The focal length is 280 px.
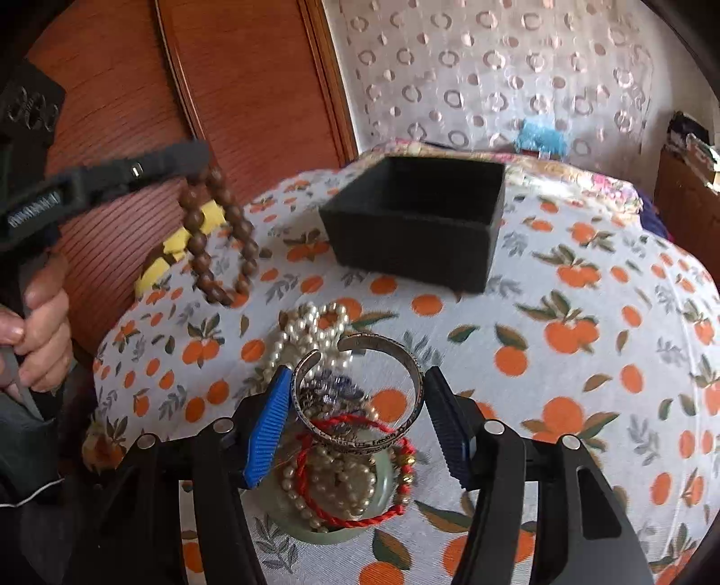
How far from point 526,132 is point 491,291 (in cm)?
197.4

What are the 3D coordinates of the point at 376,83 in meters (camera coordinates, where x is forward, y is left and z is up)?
(1.657, -0.138, 1.709)

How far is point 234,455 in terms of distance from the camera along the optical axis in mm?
66

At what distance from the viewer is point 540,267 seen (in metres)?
0.19

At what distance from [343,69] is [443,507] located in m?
2.53

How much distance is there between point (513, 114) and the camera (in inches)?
53.08

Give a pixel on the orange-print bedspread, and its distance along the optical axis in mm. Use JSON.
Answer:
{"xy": [584, 360], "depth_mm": 127}

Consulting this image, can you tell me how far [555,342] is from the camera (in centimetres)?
14.3

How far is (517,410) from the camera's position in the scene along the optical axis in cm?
12.4

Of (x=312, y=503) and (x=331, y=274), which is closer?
(x=312, y=503)

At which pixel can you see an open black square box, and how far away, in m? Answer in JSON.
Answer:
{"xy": [414, 224], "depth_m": 0.168}

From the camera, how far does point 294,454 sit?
0.13 meters

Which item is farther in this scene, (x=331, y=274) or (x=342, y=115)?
(x=342, y=115)

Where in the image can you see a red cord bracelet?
(355, 485)

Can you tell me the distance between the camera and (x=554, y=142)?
125.5 cm

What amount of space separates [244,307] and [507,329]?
0.688 ft

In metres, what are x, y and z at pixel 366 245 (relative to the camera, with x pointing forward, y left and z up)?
(0.205, -0.006, 0.043)

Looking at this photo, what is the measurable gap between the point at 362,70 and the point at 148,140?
1.83m

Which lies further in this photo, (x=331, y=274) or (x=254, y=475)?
(x=331, y=274)

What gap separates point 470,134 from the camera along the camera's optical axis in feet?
5.35

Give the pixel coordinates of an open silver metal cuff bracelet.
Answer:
[360, 396]

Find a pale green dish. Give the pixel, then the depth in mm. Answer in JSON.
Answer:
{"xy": [323, 531], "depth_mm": 96}
